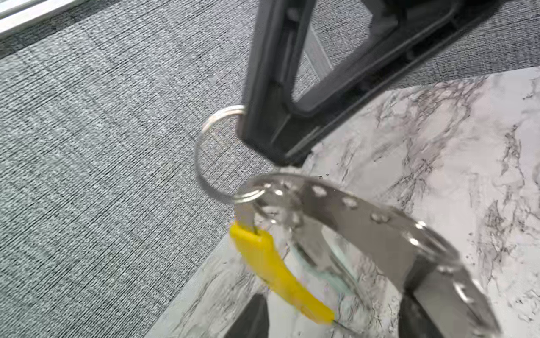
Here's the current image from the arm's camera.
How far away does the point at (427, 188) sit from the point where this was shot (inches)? 15.4 in.
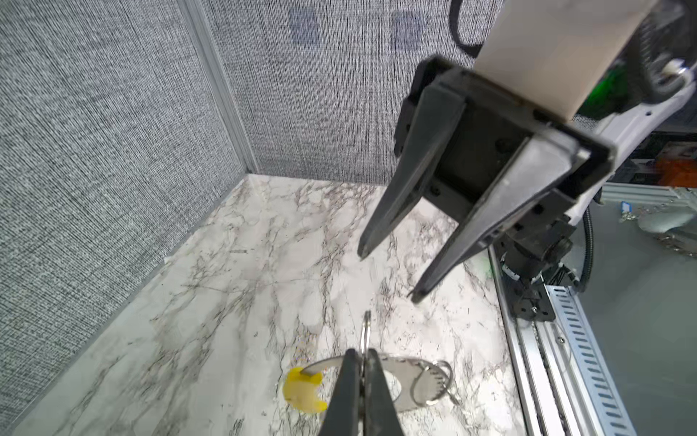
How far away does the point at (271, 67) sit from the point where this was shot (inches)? 25.1 in.
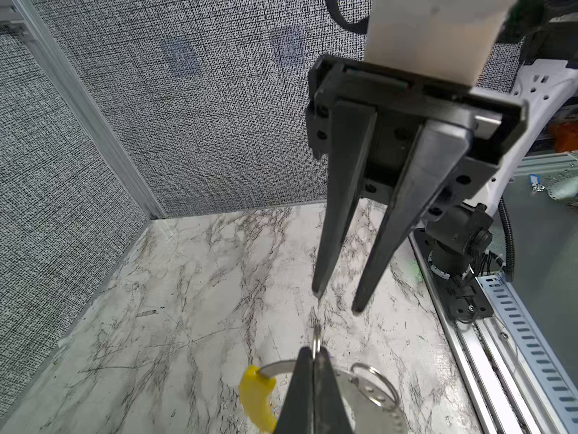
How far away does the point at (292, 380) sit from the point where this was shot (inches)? 2.9 in.
